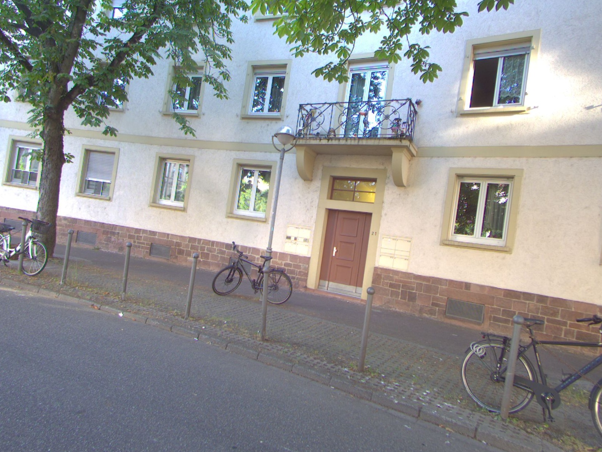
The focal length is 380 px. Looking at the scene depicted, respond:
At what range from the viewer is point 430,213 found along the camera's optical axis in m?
9.23

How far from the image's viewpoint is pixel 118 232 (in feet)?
41.9

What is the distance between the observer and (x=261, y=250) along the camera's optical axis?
11.2m

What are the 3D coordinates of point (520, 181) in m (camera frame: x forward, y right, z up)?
(8.32, 4.78, 0.92)

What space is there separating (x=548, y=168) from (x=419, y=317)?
415cm

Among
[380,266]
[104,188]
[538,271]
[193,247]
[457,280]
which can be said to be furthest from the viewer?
[104,188]

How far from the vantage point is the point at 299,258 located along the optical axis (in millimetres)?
10675

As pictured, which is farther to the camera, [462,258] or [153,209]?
[153,209]

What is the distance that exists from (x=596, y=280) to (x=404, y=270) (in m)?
3.72

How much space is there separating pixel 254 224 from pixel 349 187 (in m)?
3.29

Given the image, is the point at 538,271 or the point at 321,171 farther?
the point at 321,171

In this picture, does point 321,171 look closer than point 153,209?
Yes

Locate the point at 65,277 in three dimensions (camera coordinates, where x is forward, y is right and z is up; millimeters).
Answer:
(7117, -4546, -951)

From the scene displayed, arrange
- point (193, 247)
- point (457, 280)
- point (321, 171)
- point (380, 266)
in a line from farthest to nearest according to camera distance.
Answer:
point (193, 247)
point (321, 171)
point (380, 266)
point (457, 280)

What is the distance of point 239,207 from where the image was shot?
12170 mm

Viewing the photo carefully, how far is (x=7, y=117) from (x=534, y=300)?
17590 mm

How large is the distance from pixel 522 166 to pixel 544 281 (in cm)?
242

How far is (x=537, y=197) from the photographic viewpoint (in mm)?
8136

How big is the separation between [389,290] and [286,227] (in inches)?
134

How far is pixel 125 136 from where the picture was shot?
42.7 feet

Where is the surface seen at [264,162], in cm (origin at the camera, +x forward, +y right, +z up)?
(1139, -110, 184)

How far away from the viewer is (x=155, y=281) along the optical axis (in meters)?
8.97

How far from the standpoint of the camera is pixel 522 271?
8128 mm
